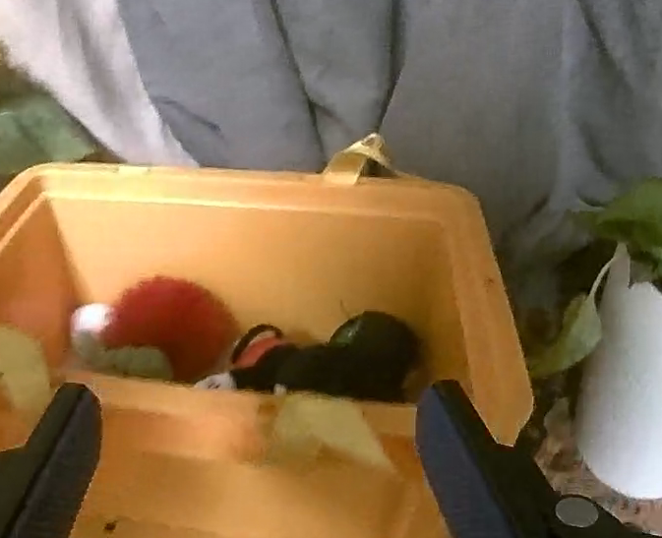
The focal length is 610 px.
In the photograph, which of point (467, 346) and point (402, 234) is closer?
point (467, 346)

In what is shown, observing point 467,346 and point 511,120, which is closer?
point 467,346

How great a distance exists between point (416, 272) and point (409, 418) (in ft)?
0.579

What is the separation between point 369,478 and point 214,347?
0.550 ft

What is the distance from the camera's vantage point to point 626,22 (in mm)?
355

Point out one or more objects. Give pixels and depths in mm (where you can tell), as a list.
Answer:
- red fuzzy plush [166,318]: 377 mm
- black plush [358,352]
- orange bin [250,500]: 277 mm

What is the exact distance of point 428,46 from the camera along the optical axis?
12.88 inches

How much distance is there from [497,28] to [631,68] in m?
0.131

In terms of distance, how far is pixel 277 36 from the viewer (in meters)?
0.361

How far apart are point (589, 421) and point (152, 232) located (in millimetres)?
313

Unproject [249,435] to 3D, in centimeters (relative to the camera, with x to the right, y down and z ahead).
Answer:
(-3.0, 6.4, 22.7)

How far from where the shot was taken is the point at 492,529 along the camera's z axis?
0.081m

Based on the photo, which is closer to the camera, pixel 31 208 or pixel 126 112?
pixel 31 208

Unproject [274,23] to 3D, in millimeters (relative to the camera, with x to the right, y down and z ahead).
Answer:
(-33, -153, 356)

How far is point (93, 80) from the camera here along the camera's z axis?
42.1 centimetres

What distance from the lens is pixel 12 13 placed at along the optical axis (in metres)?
0.357

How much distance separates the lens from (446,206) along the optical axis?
367 mm

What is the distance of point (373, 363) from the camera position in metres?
0.328
